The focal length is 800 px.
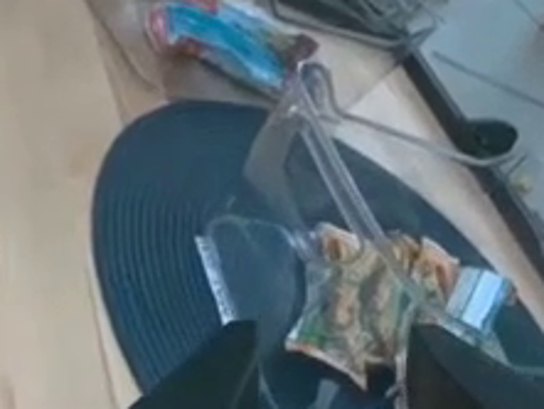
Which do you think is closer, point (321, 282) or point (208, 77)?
point (321, 282)

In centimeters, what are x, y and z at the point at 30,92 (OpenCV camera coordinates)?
(-13.5, -6.2, 44.5)

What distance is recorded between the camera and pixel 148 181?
452 mm

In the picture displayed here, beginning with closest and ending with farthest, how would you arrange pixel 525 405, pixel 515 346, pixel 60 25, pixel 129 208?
pixel 525 405 → pixel 129 208 → pixel 60 25 → pixel 515 346

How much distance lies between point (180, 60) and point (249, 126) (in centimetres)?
6.9

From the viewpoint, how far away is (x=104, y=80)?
499mm

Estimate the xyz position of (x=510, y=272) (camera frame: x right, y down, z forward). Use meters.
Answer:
(0.198, 0.056, 0.667)

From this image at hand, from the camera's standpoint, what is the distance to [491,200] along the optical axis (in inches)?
29.78

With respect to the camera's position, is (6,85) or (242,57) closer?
(6,85)

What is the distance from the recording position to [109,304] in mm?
366

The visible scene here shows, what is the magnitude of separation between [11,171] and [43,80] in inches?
3.50

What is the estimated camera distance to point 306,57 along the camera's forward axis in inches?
25.67

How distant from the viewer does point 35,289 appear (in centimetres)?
34.7

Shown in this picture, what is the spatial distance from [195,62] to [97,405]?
319mm

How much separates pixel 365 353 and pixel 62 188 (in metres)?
0.175

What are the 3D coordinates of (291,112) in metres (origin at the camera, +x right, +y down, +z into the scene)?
(0.009, -0.044, 0.385)

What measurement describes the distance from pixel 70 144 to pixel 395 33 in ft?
1.039

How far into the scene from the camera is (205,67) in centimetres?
58.5

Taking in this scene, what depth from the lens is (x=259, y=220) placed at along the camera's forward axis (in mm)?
487

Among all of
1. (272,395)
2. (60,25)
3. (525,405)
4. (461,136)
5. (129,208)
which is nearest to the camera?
(525,405)

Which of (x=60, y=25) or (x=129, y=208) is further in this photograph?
(x=60, y=25)

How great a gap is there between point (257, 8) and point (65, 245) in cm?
30.0

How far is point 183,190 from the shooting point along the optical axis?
46.4 cm
